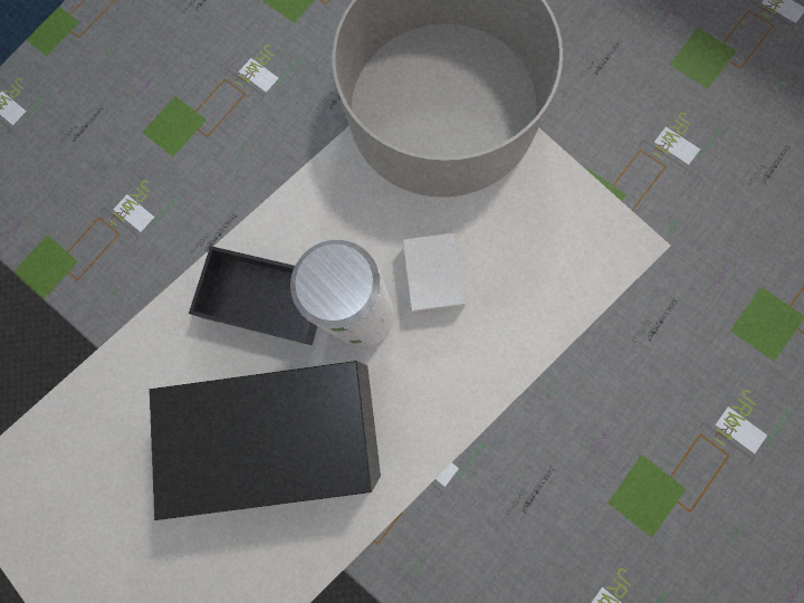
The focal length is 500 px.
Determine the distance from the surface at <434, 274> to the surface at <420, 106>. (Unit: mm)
161 mm
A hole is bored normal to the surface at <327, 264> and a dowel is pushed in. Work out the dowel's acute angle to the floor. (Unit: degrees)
90 deg
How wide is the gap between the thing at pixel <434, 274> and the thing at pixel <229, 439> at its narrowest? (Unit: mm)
55 mm
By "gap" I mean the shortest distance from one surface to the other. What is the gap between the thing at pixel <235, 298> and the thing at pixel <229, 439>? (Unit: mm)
23 mm
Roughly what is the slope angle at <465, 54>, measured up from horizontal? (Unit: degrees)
0 deg
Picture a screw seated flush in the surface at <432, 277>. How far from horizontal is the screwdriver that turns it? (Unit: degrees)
90 deg
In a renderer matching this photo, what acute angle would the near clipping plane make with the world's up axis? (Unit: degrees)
79 deg
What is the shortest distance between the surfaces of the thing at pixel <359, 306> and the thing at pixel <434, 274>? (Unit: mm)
14 mm
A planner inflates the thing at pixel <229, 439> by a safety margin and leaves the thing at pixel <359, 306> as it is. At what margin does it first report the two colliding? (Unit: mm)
15 mm
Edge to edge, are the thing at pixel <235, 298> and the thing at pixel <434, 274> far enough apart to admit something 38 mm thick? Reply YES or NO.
YES
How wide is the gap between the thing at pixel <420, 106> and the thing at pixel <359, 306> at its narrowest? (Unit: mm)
88 mm
